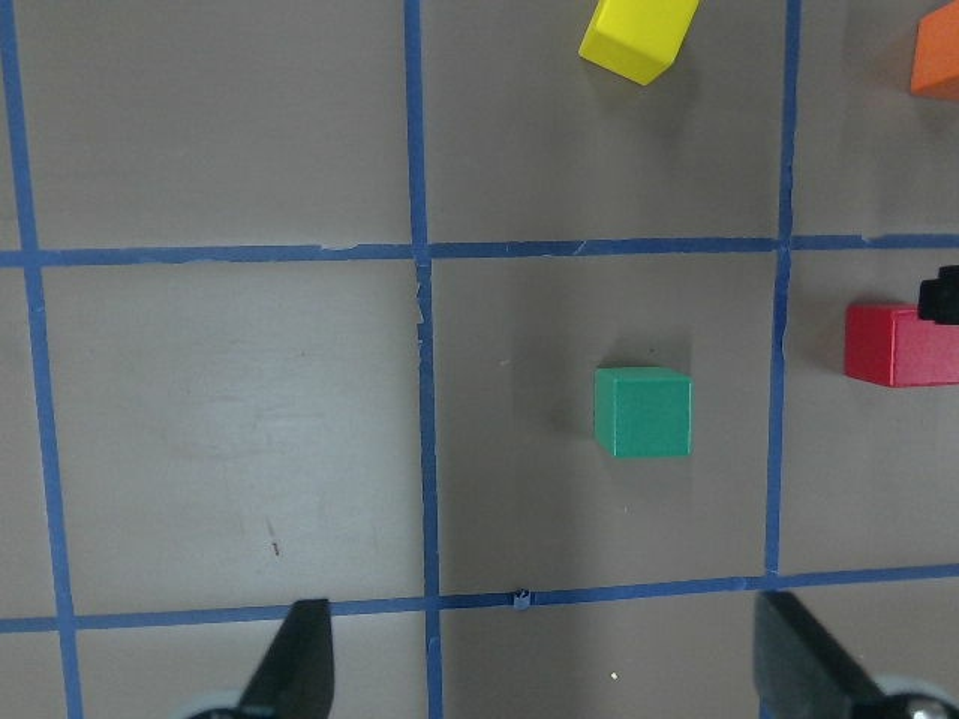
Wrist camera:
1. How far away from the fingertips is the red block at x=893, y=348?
14.5 in.
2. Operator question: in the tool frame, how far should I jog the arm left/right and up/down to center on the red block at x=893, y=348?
9.5 in to the right / 1.5 in up.
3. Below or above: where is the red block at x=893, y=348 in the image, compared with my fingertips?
Above.
